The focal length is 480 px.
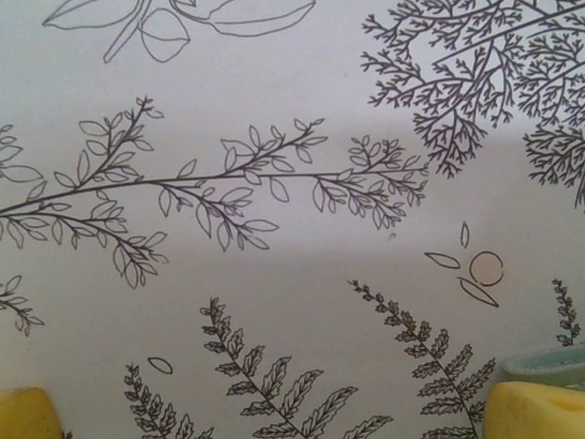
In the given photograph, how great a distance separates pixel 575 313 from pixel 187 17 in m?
0.099

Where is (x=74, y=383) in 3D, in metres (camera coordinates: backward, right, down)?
(-0.089, -0.041, 0.031)

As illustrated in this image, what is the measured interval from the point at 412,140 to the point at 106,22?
0.063m

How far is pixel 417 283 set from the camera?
3.86 inches

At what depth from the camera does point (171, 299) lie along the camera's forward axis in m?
0.091

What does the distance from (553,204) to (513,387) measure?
0.039 meters

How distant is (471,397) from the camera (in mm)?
100

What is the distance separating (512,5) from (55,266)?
10.4 centimetres

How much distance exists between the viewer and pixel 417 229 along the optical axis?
0.098 meters

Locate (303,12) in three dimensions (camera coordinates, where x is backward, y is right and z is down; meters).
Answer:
(-0.094, 0.002, -0.040)

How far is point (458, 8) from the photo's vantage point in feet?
0.321

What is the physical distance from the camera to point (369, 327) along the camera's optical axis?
9.7 centimetres

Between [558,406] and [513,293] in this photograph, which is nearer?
[558,406]

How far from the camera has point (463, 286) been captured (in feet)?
0.327

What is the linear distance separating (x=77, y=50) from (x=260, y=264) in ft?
0.173

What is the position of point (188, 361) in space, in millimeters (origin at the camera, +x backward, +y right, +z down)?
(-92, -20, 28)

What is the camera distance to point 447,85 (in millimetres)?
98

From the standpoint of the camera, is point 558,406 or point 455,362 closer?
point 558,406

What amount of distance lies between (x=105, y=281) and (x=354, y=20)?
7.0 centimetres

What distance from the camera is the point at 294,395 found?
3.75 inches
